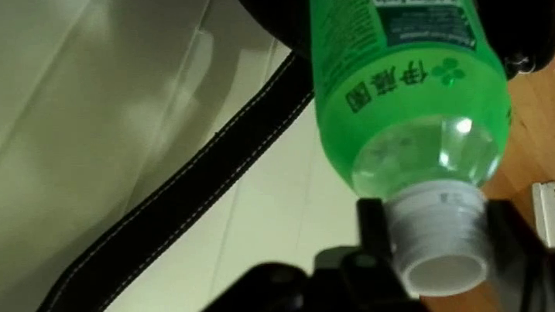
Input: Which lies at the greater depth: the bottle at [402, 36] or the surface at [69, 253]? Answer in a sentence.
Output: Of the pair the bottle at [402, 36] and the surface at [69, 253], the one farther out is the surface at [69, 253].
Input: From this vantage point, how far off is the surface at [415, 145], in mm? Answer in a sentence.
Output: Relative to the camera, the surface at [415, 145] sits at a depth of 161 mm.
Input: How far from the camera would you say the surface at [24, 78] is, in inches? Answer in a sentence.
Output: From where the picture was taken, the surface at [24, 78] is about 13.8 in away.
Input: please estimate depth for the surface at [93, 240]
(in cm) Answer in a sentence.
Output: From where the picture was taken, the surface at [93, 240] is about 35.8 cm away.
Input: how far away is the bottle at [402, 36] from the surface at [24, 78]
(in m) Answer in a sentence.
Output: The surface at [24, 78] and the bottle at [402, 36] are 0.258 m apart.
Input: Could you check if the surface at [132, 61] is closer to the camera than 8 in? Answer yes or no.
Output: no
